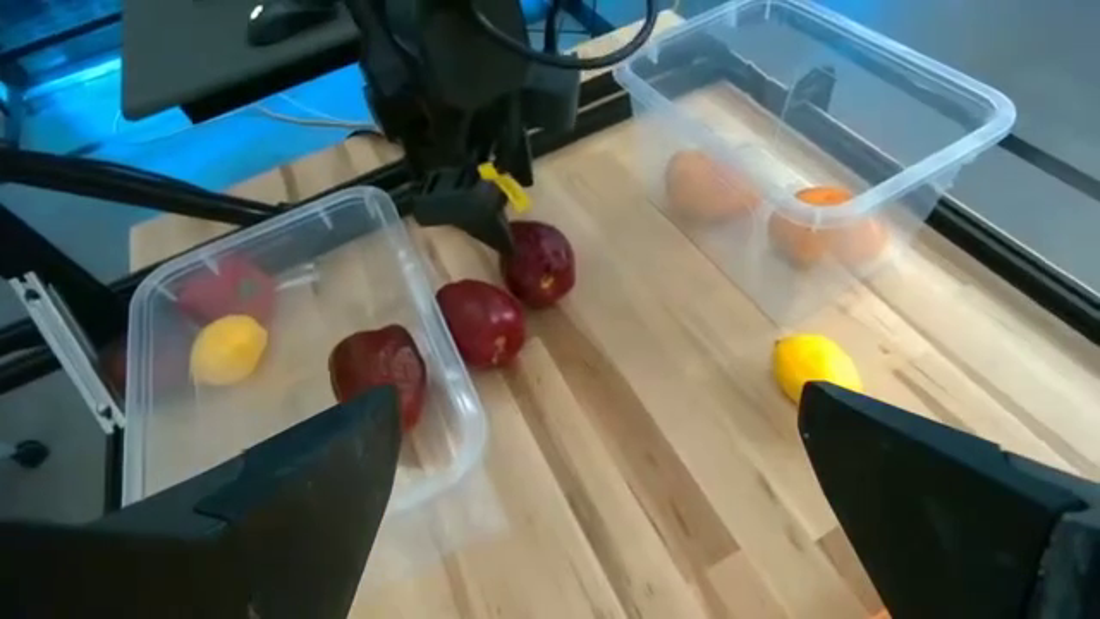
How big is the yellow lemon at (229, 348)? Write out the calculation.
Physical size ≈ 6.3 cm
Endpoints: (229, 315), (229, 384)
Size in the image = 384 − 315 = 69 px
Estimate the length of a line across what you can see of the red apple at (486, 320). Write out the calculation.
Physical size ≈ 7.6 cm
Endpoints: (468, 280), (505, 364)
Size in the image = √((505 − 468)² + (364 − 280)²) = 92 px
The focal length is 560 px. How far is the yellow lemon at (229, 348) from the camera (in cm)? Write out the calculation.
Distance = focal length × physical size ÷ size in the image = 560 × 6.3 ÷ 69 = 51.1 cm
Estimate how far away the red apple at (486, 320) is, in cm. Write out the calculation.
Distance = focal length × physical size ÷ size in the image = 560 × 7.6 ÷ 92 = 46.3 cm
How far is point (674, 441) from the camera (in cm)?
42.5
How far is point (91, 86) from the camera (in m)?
2.81
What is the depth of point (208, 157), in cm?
218.2
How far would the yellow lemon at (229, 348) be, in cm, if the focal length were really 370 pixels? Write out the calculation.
Distance = focal length × physical size ÷ size in the image = 370 × 6.3 ÷ 69 = 33.8 cm
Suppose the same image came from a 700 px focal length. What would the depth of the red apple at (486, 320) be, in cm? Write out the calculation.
Distance = focal length × physical size ÷ size in the image = 700 × 7.6 ÷ 92 = 57.8 cm
